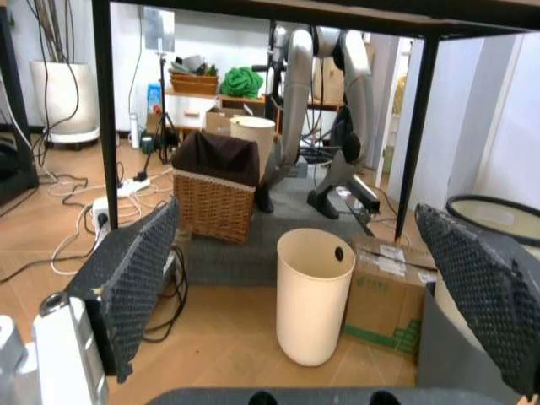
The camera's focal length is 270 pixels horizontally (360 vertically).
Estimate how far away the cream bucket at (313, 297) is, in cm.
74.6
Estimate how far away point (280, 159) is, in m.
1.15
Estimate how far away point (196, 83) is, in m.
2.25
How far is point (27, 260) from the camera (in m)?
1.07
